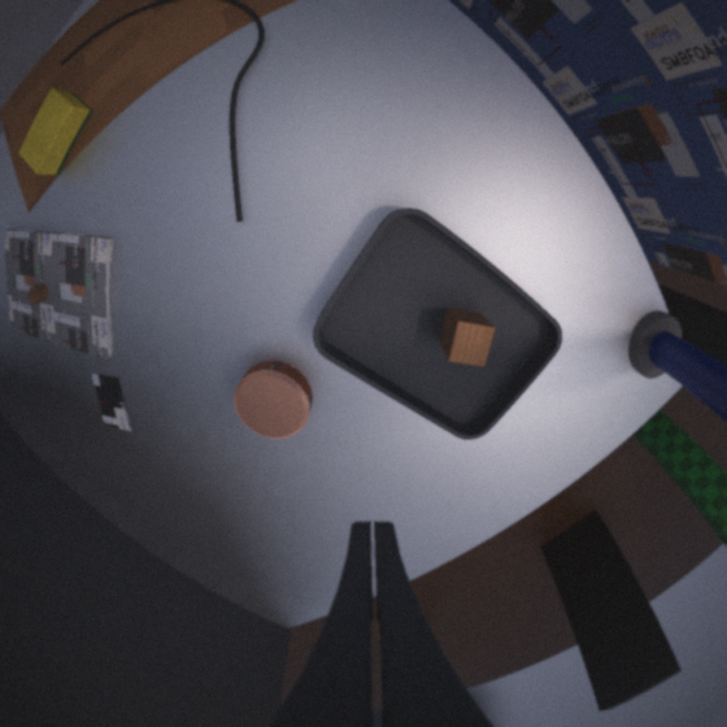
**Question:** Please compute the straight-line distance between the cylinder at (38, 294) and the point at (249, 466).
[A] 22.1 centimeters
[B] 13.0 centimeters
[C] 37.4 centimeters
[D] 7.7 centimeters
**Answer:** C

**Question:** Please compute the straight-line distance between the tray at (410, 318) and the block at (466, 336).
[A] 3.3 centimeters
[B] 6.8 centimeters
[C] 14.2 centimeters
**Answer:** B

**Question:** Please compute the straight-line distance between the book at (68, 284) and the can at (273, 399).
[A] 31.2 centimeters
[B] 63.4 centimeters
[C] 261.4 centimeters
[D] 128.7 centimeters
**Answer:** A

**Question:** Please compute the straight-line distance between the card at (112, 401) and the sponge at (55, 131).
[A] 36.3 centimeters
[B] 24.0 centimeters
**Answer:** A

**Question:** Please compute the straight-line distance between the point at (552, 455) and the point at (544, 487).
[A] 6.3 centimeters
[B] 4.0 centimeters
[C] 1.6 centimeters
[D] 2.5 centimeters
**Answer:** A

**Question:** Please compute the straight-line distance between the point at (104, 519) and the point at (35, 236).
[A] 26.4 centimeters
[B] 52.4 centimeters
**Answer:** B

